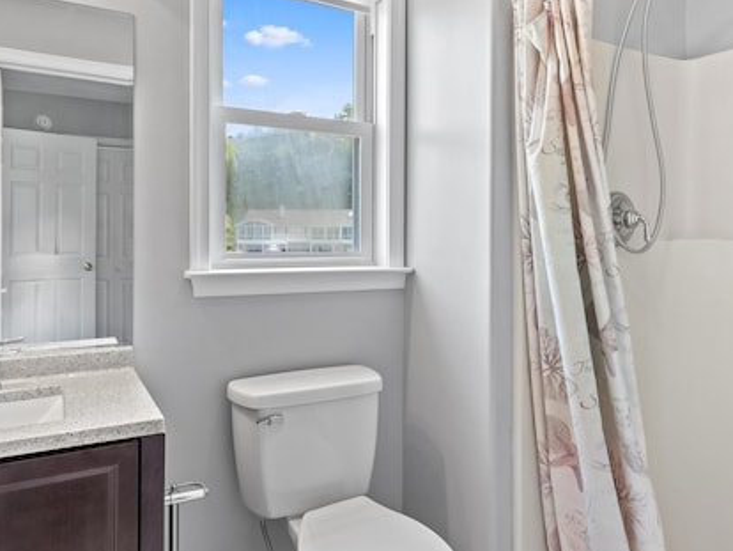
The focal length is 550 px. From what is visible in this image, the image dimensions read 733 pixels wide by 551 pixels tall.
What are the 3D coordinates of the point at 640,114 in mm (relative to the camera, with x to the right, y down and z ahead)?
(915, -546, 1900)

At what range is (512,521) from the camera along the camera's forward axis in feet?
5.56

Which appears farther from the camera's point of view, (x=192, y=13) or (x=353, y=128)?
(x=353, y=128)

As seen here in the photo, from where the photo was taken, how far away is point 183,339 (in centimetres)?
163

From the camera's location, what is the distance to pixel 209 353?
65.9 inches

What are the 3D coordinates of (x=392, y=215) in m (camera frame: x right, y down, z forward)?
(0.09, -0.22, 1.97)

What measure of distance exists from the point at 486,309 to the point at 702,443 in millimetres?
985

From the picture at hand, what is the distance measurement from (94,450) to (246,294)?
712mm

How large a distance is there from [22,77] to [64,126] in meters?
0.16

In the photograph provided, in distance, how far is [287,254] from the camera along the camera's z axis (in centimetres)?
189

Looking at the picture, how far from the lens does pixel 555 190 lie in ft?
5.05

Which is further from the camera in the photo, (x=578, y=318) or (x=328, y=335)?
(x=328, y=335)

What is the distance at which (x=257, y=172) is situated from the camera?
5.98 feet

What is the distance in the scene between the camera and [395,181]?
197 centimetres

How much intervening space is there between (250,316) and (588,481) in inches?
41.7

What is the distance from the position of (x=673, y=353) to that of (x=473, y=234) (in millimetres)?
906

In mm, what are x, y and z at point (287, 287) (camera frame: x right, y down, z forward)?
(-257, 38, 1767)

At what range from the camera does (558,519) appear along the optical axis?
164 centimetres

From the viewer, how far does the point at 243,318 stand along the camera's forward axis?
172 centimetres

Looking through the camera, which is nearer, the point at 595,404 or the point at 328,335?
the point at 595,404

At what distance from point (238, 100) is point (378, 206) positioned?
0.61 meters
